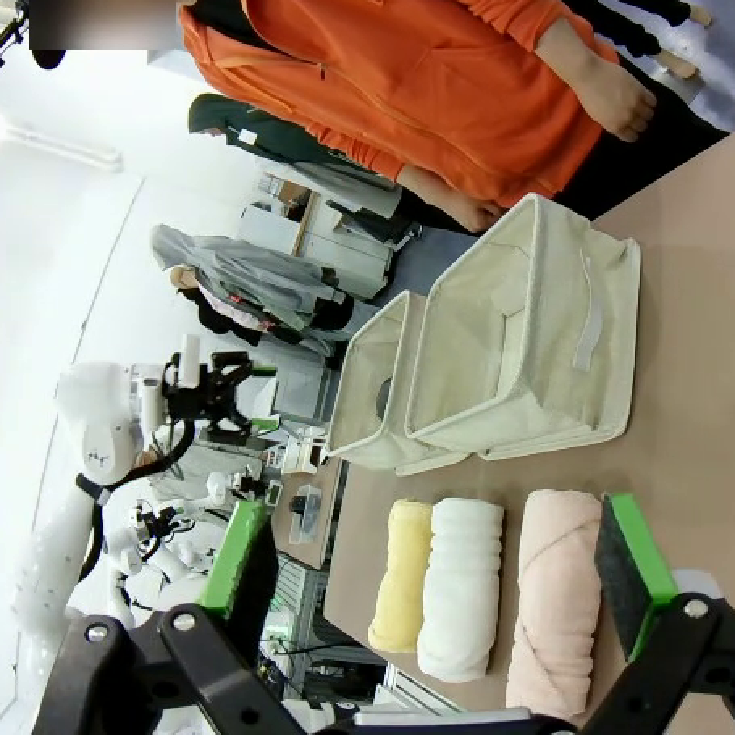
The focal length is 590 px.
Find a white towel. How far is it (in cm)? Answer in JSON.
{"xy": [462, 582], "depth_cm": 61.2}
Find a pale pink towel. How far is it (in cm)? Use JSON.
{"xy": [559, 582], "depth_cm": 47.4}
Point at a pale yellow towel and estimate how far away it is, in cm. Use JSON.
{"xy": [398, 621], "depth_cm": 72.5}
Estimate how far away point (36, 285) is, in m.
4.609
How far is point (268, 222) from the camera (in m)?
5.292
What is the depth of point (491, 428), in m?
0.594
